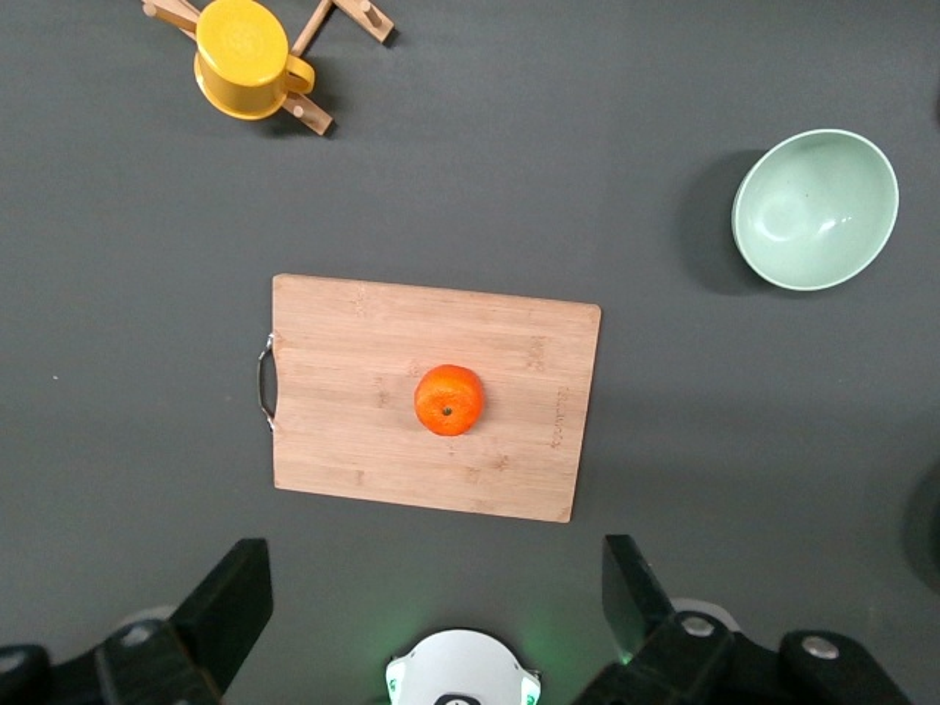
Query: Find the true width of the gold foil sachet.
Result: Can't see any gold foil sachet.
